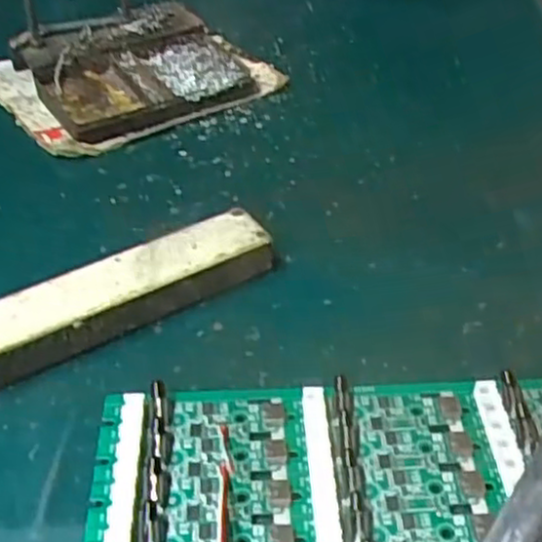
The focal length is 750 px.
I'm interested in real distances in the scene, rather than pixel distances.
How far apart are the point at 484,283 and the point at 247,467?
13.8 centimetres

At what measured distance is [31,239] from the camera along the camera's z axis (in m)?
0.35

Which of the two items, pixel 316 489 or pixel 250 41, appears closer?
pixel 316 489

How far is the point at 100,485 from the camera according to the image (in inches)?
9.66

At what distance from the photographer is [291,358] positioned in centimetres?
29.4

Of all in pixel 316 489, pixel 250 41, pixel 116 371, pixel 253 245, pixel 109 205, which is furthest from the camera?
pixel 250 41

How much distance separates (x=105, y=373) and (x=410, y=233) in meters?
0.15

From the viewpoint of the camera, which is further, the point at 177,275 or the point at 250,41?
the point at 250,41

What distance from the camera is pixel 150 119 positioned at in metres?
0.41

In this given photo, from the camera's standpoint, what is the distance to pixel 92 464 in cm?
25.4

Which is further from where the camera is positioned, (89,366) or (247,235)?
(247,235)

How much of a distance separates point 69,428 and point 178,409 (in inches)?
1.51

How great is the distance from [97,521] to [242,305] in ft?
0.36

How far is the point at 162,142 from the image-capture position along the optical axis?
16.17 inches

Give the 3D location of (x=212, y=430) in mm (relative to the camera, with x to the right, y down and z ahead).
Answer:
(-20, 55, 262)

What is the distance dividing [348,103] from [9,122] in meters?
0.19

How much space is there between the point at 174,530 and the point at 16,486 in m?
0.06

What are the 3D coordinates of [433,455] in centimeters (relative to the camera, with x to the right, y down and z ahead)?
(5.5, 6.3, 25.5)

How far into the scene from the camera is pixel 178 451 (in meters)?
0.26

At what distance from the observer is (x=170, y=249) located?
1.029ft

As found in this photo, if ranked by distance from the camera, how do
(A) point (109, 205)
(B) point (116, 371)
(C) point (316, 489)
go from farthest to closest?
(A) point (109, 205) > (B) point (116, 371) > (C) point (316, 489)

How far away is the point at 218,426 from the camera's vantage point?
0.863ft

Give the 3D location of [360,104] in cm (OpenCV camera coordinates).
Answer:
(5.3, -9.8, 44.5)
